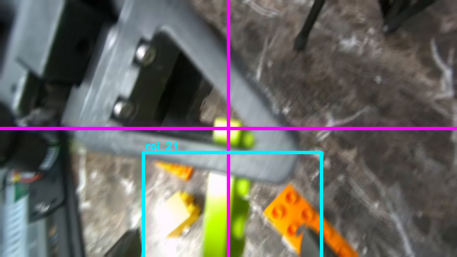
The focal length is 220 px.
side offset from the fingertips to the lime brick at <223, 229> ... 0.2 cm right.
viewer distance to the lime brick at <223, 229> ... 8.6 cm.
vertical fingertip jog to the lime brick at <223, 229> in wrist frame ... 1.2 cm up.
